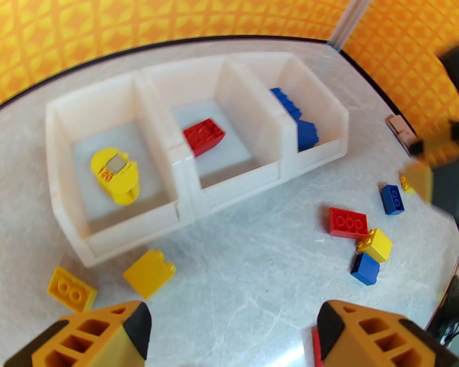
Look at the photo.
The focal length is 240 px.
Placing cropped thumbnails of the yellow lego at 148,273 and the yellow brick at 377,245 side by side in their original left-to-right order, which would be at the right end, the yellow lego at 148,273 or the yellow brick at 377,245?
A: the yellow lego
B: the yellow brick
B
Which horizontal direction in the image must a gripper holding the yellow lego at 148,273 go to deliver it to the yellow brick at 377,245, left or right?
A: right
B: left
A
